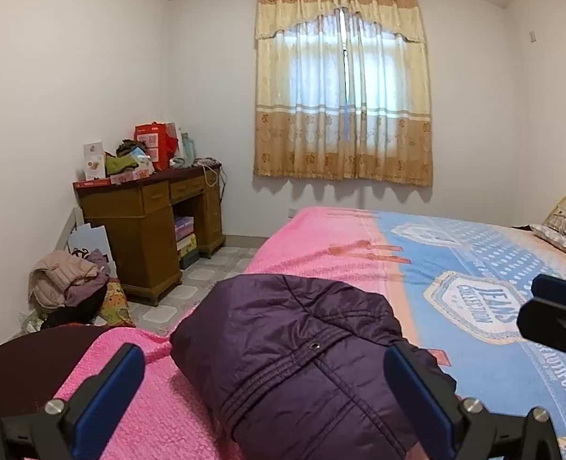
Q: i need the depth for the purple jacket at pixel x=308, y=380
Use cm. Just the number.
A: 21.5
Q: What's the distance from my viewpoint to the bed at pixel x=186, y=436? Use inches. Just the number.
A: 9.4
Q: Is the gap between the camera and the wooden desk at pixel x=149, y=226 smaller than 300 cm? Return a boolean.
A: True
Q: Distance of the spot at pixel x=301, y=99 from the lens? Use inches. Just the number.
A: 82.0
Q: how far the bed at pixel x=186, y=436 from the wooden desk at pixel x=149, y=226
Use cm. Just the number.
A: 142.2
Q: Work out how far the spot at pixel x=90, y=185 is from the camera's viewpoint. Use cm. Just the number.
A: 139.0
